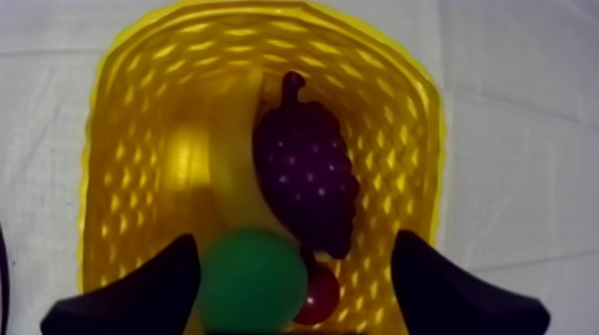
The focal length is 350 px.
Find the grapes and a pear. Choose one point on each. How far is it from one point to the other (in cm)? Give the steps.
Grapes: at (307, 174), depth ≈ 22.0 cm
Pear: at (252, 279), depth ≈ 18.3 cm
Difference across the image ≈ 6.5 cm
Depth difference = 22.0 - 18.3 = 3.7 cm
Straight-line distance = sqrt(difference across the image^2 + depth difference^2) = sqrt(6.5^2 + 3.7^2) = 7.5 cm
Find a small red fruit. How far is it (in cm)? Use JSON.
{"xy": [321, 293], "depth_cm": 22.6}
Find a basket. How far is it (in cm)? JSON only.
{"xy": [420, 97], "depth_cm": 19.1}
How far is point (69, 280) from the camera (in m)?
0.220
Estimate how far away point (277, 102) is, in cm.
23.6
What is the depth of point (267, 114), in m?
0.228
